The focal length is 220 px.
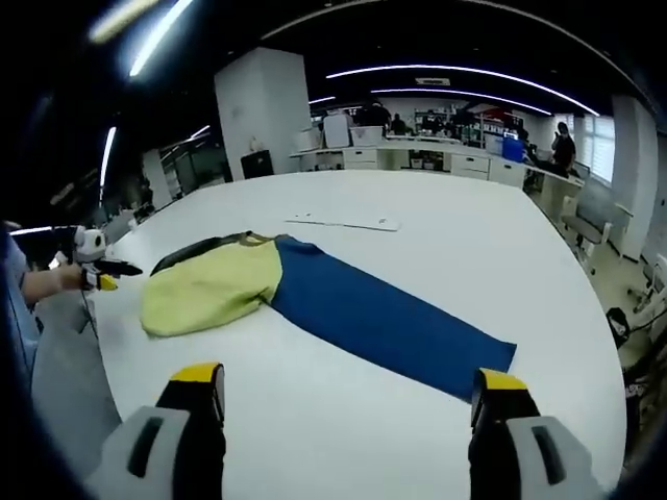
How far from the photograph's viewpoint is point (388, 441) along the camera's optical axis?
0.464ft

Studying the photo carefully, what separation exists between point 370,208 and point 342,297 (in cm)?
32.7

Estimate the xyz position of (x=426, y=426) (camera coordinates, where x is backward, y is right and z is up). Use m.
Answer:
(-0.145, 0.072, -0.139)

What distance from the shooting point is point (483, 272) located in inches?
12.06

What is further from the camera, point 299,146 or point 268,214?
point 299,146

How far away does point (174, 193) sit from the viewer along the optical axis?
4.274 metres

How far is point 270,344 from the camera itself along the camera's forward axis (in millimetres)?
244

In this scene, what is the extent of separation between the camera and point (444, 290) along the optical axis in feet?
0.951

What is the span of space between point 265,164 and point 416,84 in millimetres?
4627

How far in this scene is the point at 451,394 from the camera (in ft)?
0.549

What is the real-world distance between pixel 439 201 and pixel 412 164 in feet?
14.351

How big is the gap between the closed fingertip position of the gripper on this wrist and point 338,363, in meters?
0.099

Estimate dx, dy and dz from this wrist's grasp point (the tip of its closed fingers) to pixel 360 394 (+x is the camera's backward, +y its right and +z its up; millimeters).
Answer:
(-55, 4, -65)

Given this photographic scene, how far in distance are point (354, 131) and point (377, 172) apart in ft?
5.093

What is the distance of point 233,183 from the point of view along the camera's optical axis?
1224 mm

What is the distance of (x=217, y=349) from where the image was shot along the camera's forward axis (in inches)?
9.47

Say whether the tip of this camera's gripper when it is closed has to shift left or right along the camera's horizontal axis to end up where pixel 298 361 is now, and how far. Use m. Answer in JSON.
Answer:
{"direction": "left", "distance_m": 0.061}

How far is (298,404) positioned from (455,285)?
0.259 meters

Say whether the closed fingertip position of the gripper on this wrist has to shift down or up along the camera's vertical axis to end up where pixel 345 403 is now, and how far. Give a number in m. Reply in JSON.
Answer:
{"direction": "down", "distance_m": 0.072}

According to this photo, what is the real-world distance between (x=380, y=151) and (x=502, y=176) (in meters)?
1.317

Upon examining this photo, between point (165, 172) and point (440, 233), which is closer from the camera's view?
point (440, 233)

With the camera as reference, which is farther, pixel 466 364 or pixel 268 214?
pixel 268 214

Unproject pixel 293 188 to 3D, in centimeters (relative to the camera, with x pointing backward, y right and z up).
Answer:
(-83.3, -20.5, 31.6)

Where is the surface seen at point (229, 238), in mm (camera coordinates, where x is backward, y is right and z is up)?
(-510, -294, 73)

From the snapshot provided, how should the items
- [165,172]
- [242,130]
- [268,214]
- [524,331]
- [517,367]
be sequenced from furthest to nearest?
[165,172]
[242,130]
[268,214]
[524,331]
[517,367]

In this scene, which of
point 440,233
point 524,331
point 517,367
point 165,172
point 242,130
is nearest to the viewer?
point 517,367

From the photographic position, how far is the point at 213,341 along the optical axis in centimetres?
25.2
